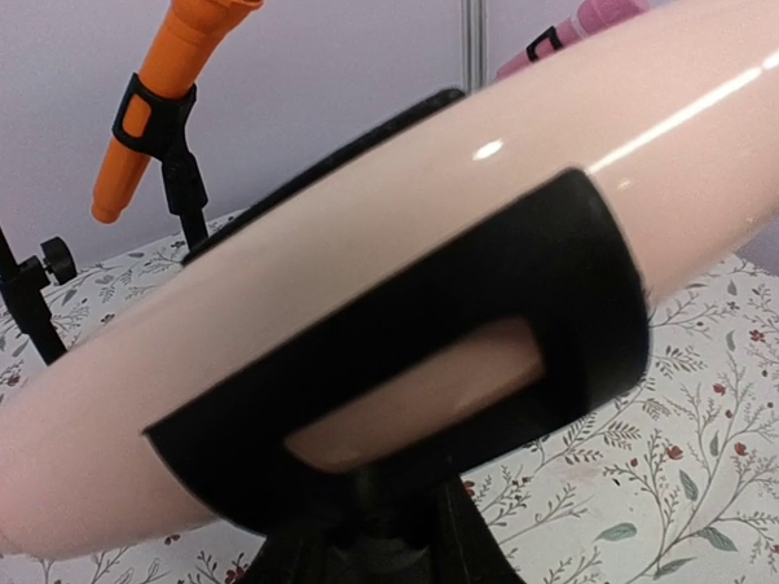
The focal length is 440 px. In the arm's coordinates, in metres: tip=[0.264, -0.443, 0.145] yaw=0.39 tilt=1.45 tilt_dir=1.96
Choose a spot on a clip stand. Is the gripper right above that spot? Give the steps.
Clip stand: at (162, 140)
Going straight down, the gripper lands at: (379, 494)
Offset right in the picture ~ -0.128 m
Offset up in the picture ~ 0.190 m
Picture right, in the arm's axes = (cos(yaw), sin(yaw)) = (cos(0.39), sin(0.39)) = (0.925, 0.380)
Picture up, in the arm's axes = (-sin(yaw), cos(yaw)) = (-0.380, 0.925)
Move = offset right * picture right + offset up * picture up = -0.128 * (0.925, 0.380) + 0.190 * (-0.380, 0.925) = (-0.191, 0.127) m
Goal = tip + move = (0.264, -0.443) + (-0.191, 0.127) = (0.073, -0.316) m
Distance to move = sqrt((-0.191)**2 + 0.127**2) = 0.229 m
Lined up (within 0.02 m)? 0.229 >= 0.02, so no
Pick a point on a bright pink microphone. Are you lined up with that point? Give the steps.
Bright pink microphone: at (619, 1)
Going straight down, the gripper lands at: (379, 494)
Offset right in the picture ~ 0.205 m
Offset up in the picture ~ 0.306 m
Picture right, in the arm's axes = (cos(yaw), sin(yaw)) = (cos(0.39), sin(0.39)) = (0.925, 0.380)
Picture up, in the arm's axes = (-sin(yaw), cos(yaw)) = (-0.380, 0.925)
Move = offset right * picture right + offset up * picture up = 0.205 * (0.925, 0.380) + 0.306 * (-0.380, 0.925) = (0.073, 0.361) m
Goal = tip + move = (0.264, -0.443) + (0.073, 0.361) = (0.337, -0.082) m
Distance to move = sqrt(0.073**2 + 0.361**2) = 0.368 m
Lined up (within 0.02 m)? 0.368 >= 0.02, so no
